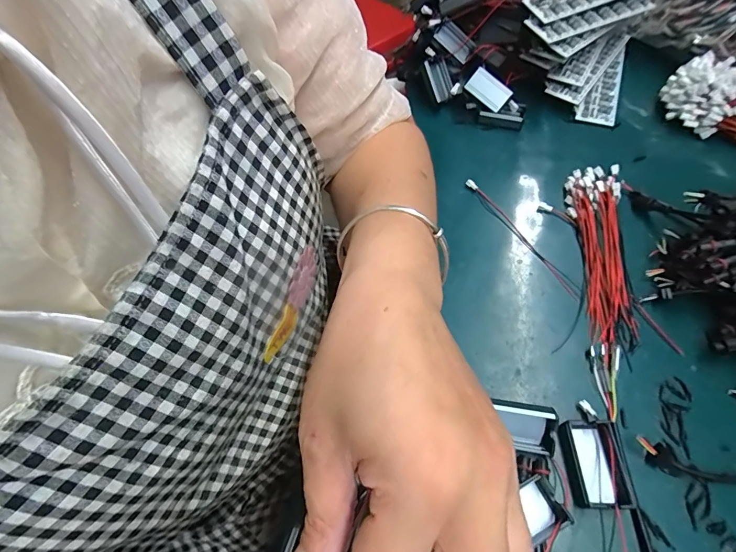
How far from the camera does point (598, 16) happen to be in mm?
412

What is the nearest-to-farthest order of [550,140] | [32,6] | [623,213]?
[32,6] → [623,213] → [550,140]

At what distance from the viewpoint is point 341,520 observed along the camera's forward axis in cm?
13.8

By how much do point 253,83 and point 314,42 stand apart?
6.0 cm

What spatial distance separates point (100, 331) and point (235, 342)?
58 mm

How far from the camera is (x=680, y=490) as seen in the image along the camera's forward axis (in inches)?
9.48

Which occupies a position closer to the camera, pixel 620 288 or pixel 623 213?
pixel 620 288

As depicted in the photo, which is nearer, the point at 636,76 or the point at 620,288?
the point at 620,288

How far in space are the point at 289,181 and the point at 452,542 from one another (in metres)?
0.18

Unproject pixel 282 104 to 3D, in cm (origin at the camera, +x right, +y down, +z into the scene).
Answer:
(-4.4, -8.8, 19.3)

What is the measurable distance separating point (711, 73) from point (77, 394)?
57.9cm

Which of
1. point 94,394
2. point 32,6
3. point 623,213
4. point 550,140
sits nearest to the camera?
point 32,6

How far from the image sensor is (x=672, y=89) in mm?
407

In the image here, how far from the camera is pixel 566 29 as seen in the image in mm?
401

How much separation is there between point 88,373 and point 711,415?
0.37 m

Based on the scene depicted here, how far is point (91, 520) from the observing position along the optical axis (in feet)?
0.53

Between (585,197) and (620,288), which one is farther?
(585,197)

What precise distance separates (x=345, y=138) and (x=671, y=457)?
1.013 ft

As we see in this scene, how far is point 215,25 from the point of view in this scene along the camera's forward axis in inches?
6.22

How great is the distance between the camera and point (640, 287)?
0.32 metres

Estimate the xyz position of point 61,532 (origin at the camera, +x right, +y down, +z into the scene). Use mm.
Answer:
(-127, 106, 155)

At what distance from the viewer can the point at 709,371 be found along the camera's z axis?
0.910 ft

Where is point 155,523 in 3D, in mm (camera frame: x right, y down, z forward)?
(-109, 127, 192)
